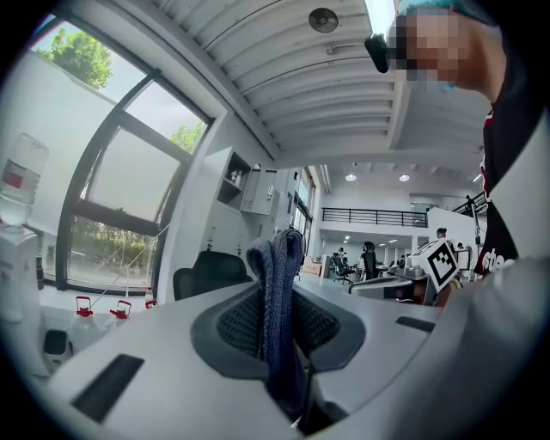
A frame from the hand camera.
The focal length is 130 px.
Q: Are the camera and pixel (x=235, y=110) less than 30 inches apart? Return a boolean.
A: False
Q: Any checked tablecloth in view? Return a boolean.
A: False
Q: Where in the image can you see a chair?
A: (x=210, y=271)
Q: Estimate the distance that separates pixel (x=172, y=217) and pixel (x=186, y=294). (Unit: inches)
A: Roughly 33.7 inches in a straight line.
